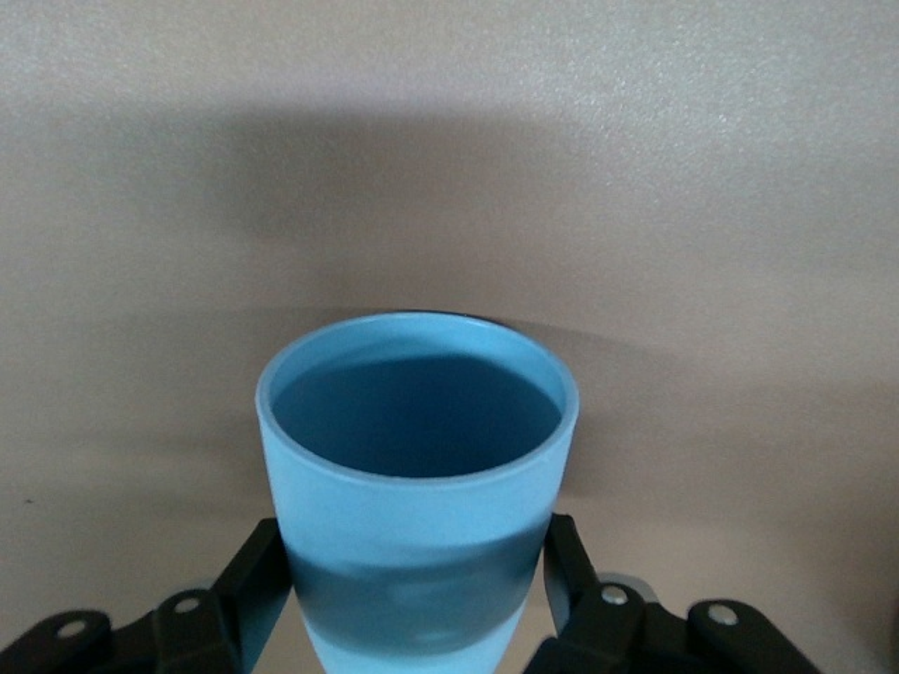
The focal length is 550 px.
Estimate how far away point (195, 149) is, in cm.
15.4
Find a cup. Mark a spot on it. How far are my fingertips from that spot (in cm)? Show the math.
Where the fingertips would meet: at (417, 537), depth: about 16.4 cm
Cup: at (416, 427), depth: about 17.5 cm
Forward = object depth - fingertip depth = 17.5 - 16.4 = 1.1 cm
Right of the fingertips: about -0.1 cm
Down from the fingertips: about -3.1 cm
Total distance = sqrt(forward^2 + right^2 + down^2) = sqrt(1.1^2 + (-0.1)^2 + (-3.1)^2) = 3.3 cm
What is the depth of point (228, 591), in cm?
11.8
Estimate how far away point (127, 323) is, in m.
0.176
